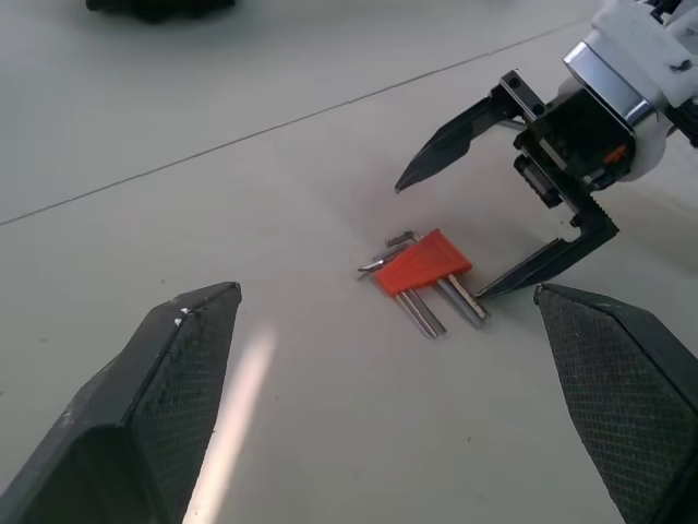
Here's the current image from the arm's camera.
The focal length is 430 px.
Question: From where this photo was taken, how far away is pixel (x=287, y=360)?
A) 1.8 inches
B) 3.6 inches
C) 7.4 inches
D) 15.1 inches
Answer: C

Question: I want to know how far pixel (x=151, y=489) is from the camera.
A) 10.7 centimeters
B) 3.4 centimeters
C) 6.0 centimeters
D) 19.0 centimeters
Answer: C

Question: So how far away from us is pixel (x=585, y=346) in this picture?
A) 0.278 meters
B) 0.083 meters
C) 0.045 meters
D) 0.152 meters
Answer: B

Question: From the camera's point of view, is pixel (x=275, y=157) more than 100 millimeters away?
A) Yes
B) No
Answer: A

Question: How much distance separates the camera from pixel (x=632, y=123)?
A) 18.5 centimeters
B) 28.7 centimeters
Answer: A

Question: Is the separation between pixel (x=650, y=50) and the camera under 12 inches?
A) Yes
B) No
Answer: A

